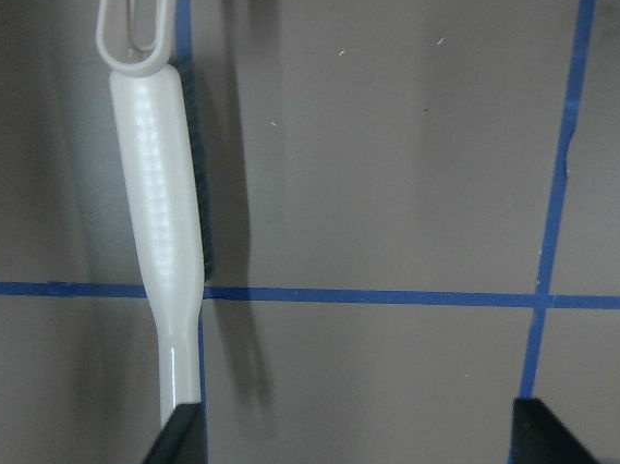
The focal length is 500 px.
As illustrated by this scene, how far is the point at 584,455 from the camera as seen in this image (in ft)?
0.365

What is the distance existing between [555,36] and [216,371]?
12.64 inches

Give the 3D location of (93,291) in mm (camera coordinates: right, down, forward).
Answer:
(-153, 42, 359)

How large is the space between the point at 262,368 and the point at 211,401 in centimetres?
4.8

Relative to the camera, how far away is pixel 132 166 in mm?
274

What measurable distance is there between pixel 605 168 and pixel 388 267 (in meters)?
0.156

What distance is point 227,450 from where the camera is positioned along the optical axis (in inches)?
15.51

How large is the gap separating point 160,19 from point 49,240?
0.630ft

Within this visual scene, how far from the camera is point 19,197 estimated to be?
34.2 centimetres

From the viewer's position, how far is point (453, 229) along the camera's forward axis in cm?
33.9

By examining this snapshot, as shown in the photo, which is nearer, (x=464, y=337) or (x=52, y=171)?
(x=52, y=171)

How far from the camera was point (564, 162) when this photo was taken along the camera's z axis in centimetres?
32.4

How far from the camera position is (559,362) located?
0.364 m

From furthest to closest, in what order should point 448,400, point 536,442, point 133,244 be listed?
point 448,400
point 133,244
point 536,442

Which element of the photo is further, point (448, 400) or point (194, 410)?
point (448, 400)

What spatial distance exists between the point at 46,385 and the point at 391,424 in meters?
0.261

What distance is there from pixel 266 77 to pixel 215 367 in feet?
0.687

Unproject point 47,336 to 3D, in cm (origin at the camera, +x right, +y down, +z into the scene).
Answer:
(-19.0, 7.5, 37.0)

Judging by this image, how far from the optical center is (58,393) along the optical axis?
1.258 ft

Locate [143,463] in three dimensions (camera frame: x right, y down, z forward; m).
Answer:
(-0.037, 0.052, 0.114)

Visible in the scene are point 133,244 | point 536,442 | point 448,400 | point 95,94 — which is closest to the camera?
point 536,442

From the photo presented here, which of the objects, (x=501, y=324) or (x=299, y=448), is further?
(x=299, y=448)

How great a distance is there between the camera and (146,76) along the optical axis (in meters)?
0.260
